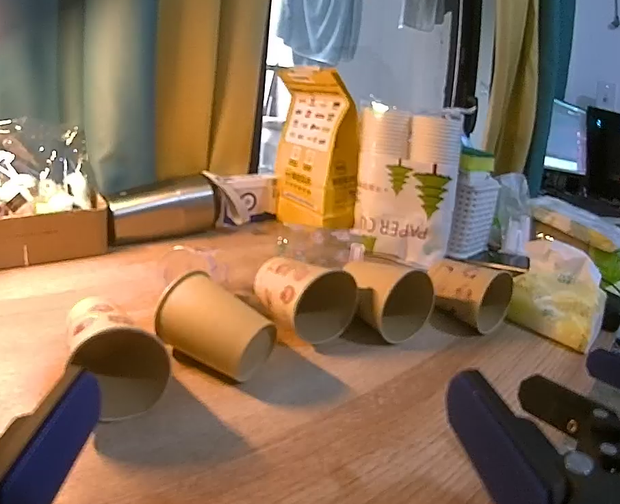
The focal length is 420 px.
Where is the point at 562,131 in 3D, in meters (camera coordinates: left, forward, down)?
(-1.088, 1.507, -0.507)

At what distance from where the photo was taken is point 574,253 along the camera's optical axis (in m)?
0.425

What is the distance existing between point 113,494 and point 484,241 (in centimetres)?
61.9

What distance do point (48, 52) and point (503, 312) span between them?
68.4 cm

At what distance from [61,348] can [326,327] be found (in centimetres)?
24.4

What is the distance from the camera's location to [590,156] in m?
1.719

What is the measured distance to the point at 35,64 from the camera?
1.484 feet

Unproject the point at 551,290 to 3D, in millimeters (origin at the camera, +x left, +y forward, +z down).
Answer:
(-279, 427, 43)

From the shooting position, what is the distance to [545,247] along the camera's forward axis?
0.449m

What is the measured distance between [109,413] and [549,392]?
263 mm

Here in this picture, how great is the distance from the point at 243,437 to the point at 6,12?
57.6 centimetres

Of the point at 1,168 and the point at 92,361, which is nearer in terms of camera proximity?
the point at 92,361

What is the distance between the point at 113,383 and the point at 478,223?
54.5 centimetres

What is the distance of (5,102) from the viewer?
429 mm

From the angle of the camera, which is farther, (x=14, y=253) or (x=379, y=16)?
(x=379, y=16)

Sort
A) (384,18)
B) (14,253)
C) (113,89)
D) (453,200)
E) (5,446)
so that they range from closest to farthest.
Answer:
(5,446) → (14,253) → (113,89) → (453,200) → (384,18)

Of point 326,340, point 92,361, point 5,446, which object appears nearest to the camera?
point 5,446

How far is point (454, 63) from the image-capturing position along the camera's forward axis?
1234 mm

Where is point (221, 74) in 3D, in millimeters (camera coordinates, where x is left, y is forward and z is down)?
(128, 581, -268)

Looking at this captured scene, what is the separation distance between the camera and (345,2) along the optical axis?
1486mm

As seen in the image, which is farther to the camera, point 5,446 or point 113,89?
point 113,89

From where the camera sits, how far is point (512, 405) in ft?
1.026

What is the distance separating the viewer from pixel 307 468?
9.39 inches
